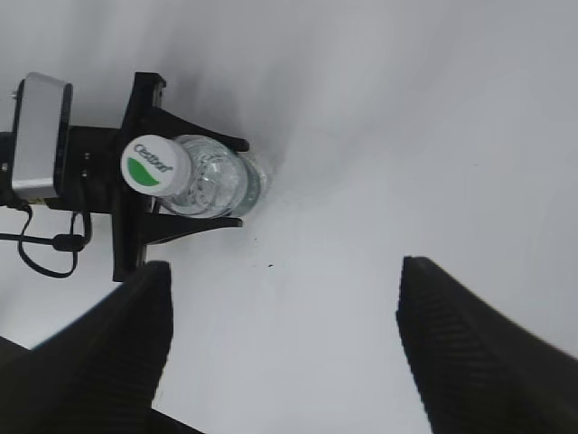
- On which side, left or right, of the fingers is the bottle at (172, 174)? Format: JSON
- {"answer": "left"}
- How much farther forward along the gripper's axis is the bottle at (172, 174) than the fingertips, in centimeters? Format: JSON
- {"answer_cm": 13.0}
